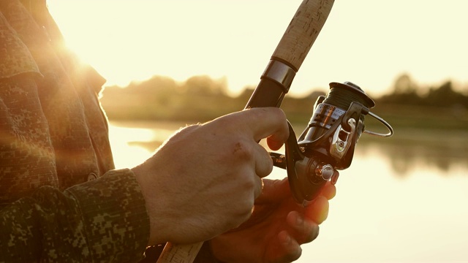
sensor-to-fishing reel at 327,140 distance	0.742 metres
